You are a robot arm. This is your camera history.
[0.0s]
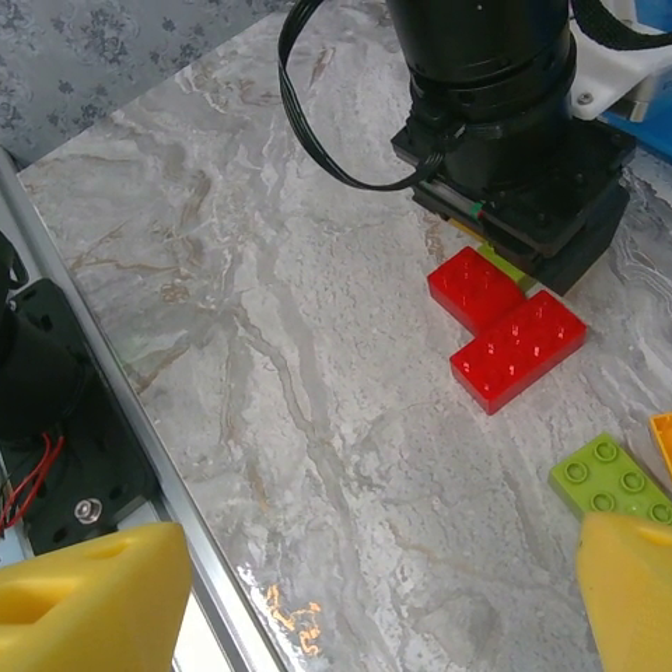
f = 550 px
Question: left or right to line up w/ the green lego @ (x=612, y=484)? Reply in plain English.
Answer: Right, as far as I can tell.

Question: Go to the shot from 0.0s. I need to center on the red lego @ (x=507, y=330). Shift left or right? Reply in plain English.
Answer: For the red lego @ (x=507, y=330), it's right.

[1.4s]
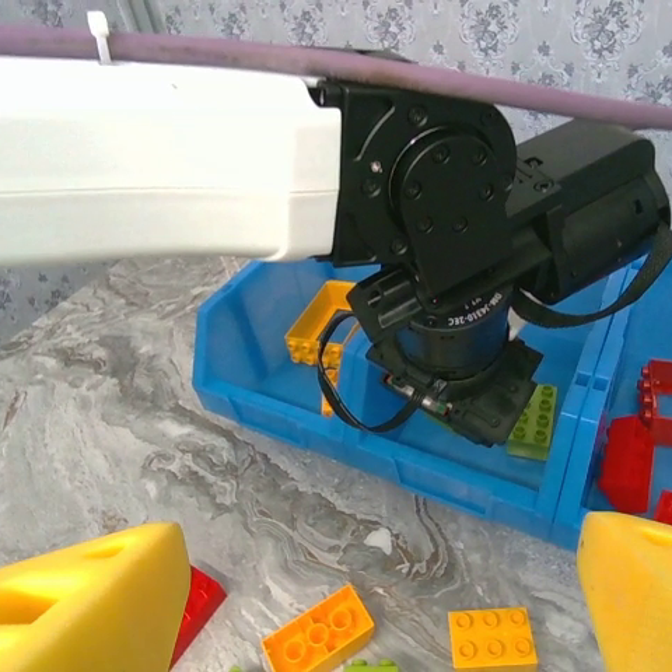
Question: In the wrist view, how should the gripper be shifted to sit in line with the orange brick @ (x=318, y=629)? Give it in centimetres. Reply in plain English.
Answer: 3.6 cm to the left and 23.5 cm down should do it.

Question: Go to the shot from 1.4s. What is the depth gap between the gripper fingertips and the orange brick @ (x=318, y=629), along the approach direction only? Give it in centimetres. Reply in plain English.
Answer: That'd be 15.7 cm.

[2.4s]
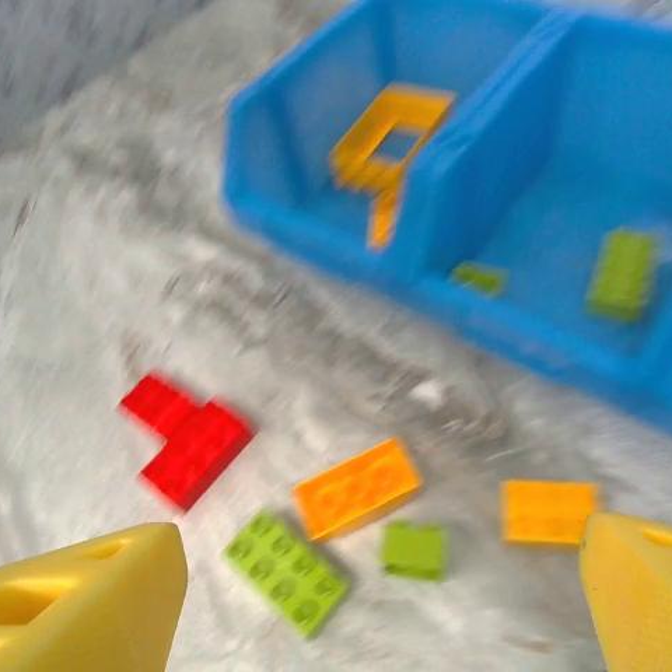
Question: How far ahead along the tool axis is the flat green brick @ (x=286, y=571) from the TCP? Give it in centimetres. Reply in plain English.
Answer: 13.3 cm more.

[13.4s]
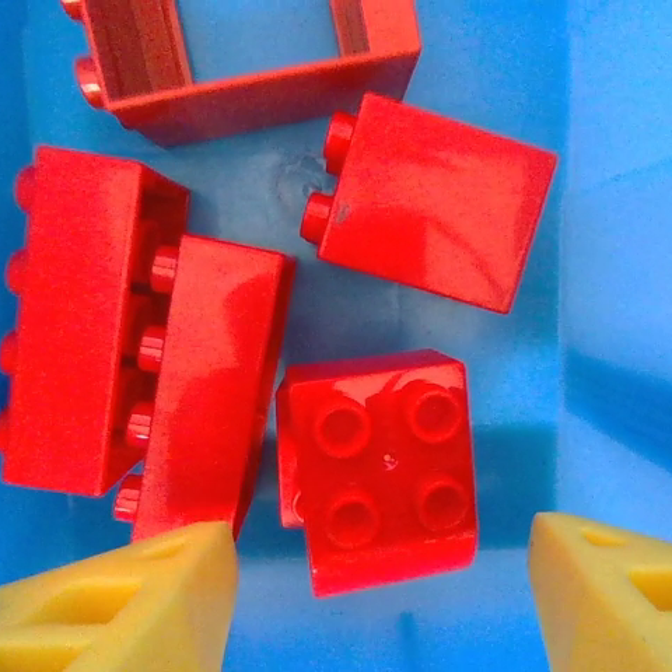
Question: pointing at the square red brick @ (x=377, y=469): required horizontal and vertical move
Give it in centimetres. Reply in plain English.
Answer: 0.1 cm to the left and 0.9 cm up.

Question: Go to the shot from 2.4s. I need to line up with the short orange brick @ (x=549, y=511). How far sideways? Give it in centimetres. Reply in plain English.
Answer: It comes to 9.0 cm to the right.

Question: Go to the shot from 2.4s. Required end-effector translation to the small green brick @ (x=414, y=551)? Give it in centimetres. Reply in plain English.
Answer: Roughly 1.9 cm to the right, 13.8 cm down and 12.8 cm forward.

